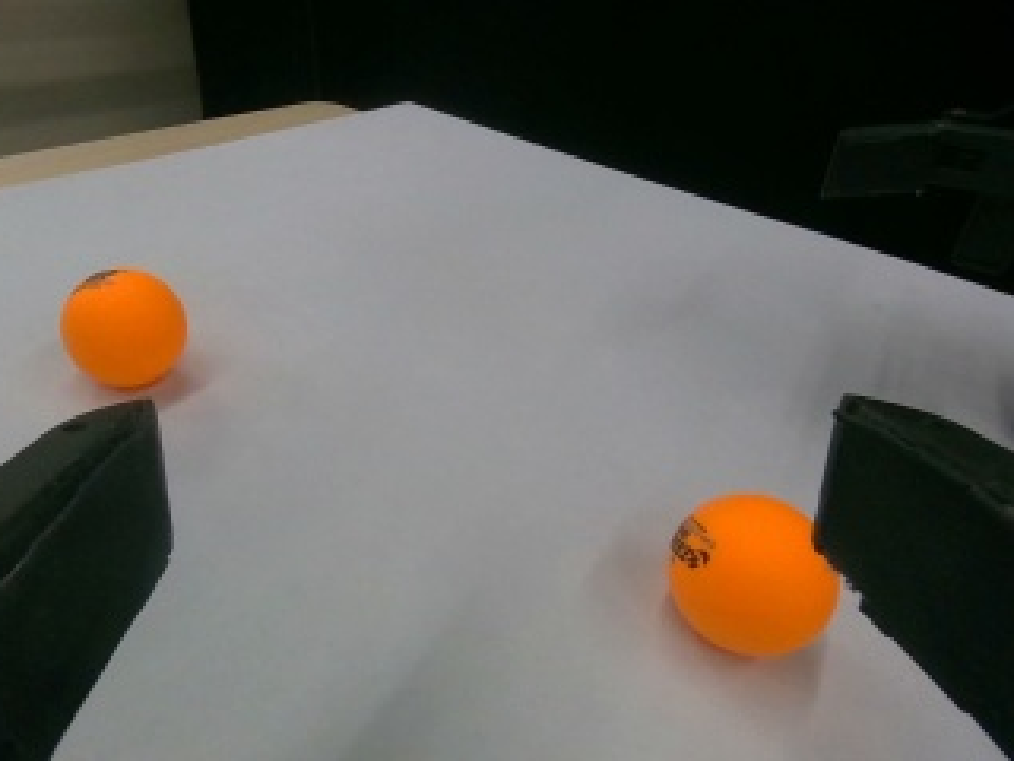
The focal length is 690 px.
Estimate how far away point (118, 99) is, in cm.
151.8
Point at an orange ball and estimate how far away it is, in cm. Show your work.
Location: (755, 585)
Opposite edges: (754, 496), (754, 654)
Size in pixels = 654 − 496 = 158 px
Actual size ≈ 3.8 cm
Depth = focal length × actual size / size in pixels = 690 × 3.8 / 158 = 16.6 cm
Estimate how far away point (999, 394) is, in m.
0.307
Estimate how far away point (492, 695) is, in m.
0.164
